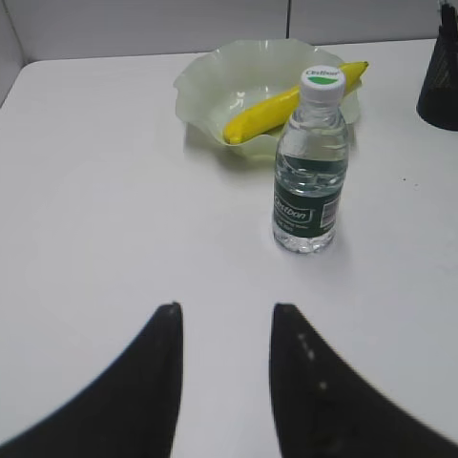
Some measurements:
**A laser rangefinder at the camera fires one pulse that strikes both the bottle seen at (x=313, y=145) and the banana. Does the reflection off the bottle seen at (x=313, y=145) come back earlier?**
yes

**Which direction, right or left, would a camera pan that heads toward the bottle seen at (x=313, y=145)?**
right

**Using clock directions with 12 straight ahead, is the bottle seen at (x=313, y=145) nearer 3 o'clock or 9 o'clock for someone in front of the camera facing it?**
9 o'clock

**If a sonar at the camera pinged, whose echo would come back first, the banana or the bottle seen at (x=313, y=145)?**
the bottle

